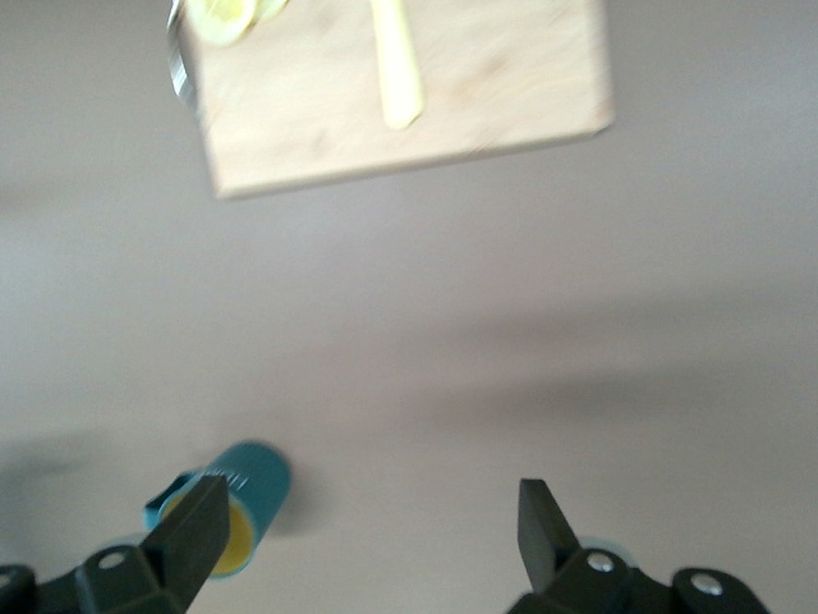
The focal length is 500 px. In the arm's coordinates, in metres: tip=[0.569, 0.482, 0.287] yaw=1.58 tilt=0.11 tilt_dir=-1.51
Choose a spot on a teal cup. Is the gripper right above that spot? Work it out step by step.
Teal cup: at (253, 470)
Going straight down, the gripper lands at: (432, 336)
Offset right in the picture ~ -0.158 m
Offset up in the picture ~ -0.117 m
Picture right, in the arm's axes = (cos(yaw), sin(yaw)) = (cos(1.58), sin(1.58)) = (-0.009, 1.000)
Picture up, in the arm's axes = (-sin(yaw), cos(yaw)) = (-1.000, -0.009)
Move = offset right * picture right + offset up * picture up = -0.158 * (-0.009, 1.000) + (-0.117) * (-1.000, -0.009) = (0.118, -0.157) m
Target = tip + move = (0.569, 0.482) + (0.118, -0.157) = (0.687, 0.325) m
Length of the move = sqrt(0.118**2 + (-0.157)**2) = 0.196 m
Lined up (within 0.02 m)? 0.196 >= 0.02, so no
